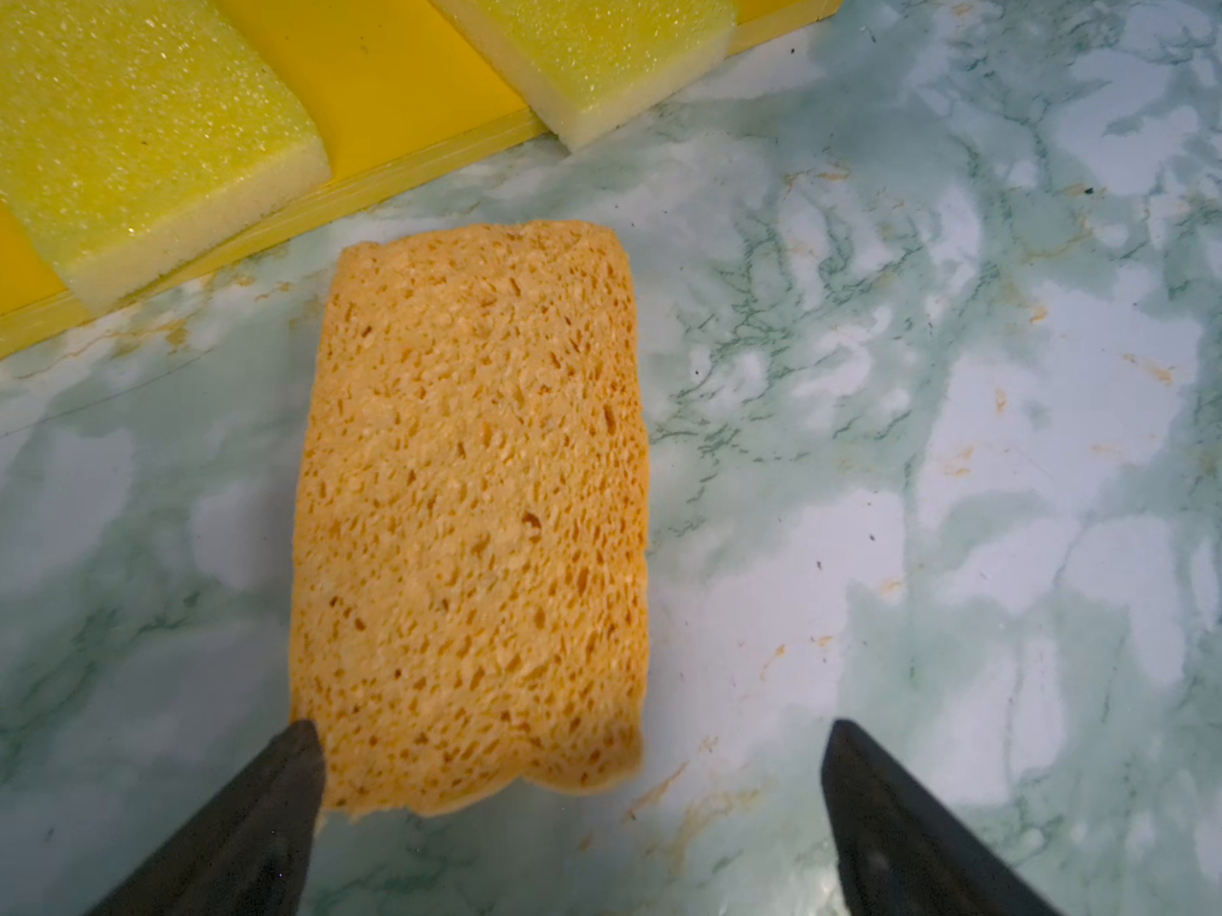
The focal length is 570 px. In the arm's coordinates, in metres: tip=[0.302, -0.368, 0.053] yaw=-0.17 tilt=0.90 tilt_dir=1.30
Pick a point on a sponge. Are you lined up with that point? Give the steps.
Sponge: at (132, 129)
Spot straight below the gripper: (552, 745)
Gap right in the picture ≈ -0.107 m
Gap up in the picture ≈ 0.130 m
Picture right, in the arm's axes = (cos(yaw), sin(yaw)) = (cos(-0.17), sin(-0.17)) = (0.986, -0.169)
Picture up, in the arm's axes = (-sin(yaw), cos(yaw)) = (0.169, 0.986)
Move = gap right × picture right + gap up × picture up = -0.107 × (0.986, -0.169) + 0.130 × (0.169, 0.986) = (-0.084, 0.146) m
Target = tip + move = (0.302, -0.368) + (-0.084, 0.146) = (0.218, -0.222) m
Distance to move = √((-0.084)² + 0.146²) = 0.168 m
Lined up (within 0.02 m)? 0.168 ≥ 0.02, so no
